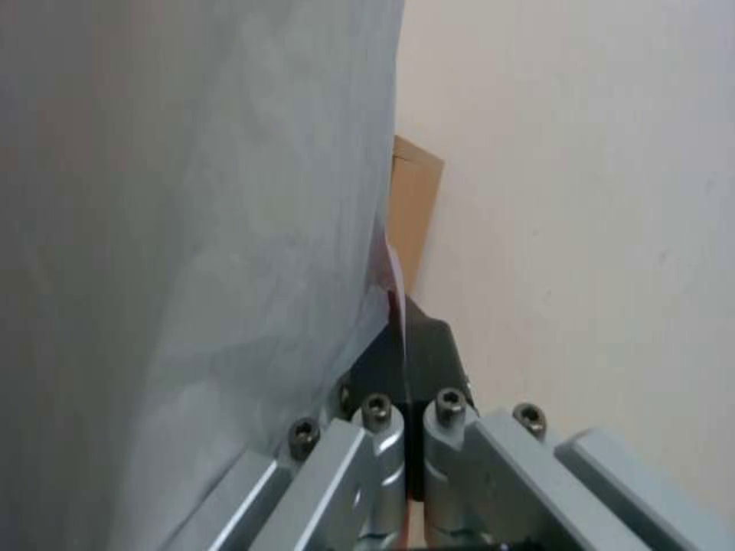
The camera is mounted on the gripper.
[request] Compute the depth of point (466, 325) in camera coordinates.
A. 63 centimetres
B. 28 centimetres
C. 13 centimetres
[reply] A
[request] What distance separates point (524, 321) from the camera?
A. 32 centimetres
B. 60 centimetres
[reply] B
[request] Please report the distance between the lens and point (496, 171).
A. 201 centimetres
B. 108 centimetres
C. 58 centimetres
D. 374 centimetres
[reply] C
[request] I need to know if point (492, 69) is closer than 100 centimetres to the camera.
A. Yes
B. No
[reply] A
